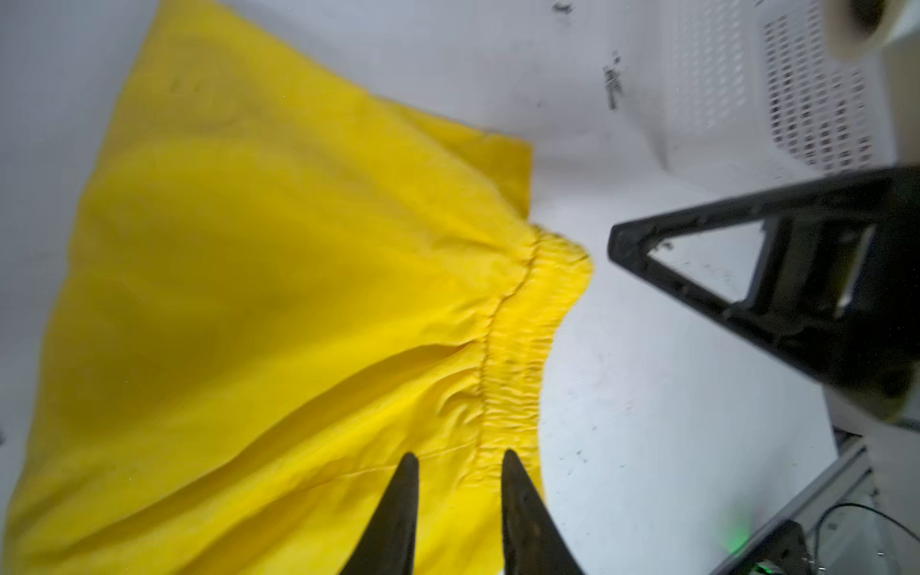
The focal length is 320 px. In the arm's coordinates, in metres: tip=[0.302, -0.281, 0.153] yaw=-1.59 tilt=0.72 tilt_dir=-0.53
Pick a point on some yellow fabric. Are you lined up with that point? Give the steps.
Yellow fabric: at (330, 312)
Spot straight below the gripper: (386, 402)
Gap right in the picture ~ -0.031 m
Gap up in the picture ~ 0.047 m
Picture right, in the arm's axes = (cos(yaw), sin(yaw)) = (cos(-1.59), sin(-1.59)) = (-0.019, -1.000)
Picture up, in the arm's axes = (-sin(yaw), cos(yaw)) = (1.000, -0.019)
Move = gap right * picture right + gap up * picture up = -0.031 * (-0.019, -1.000) + 0.047 * (1.000, -0.019) = (0.048, 0.030) m
Goal = tip + move = (0.302, -0.281) + (0.048, 0.030) = (0.350, -0.251) m
Distance to move = sqrt(0.048**2 + 0.030**2) = 0.057 m
Lined up (within 0.02 m)? 0.057 >= 0.02, so no
